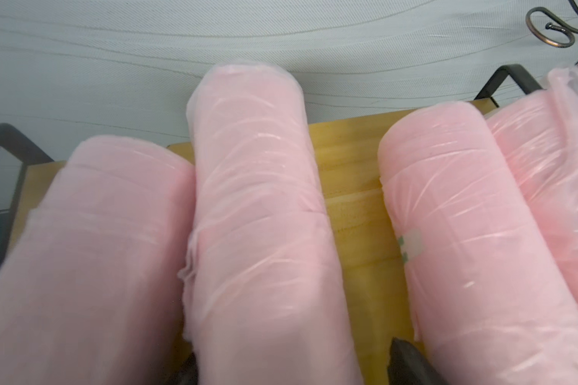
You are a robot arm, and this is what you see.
Side of the pink roll at <500, 326> with respect to the end effector: left or right?
Options: right | left
right
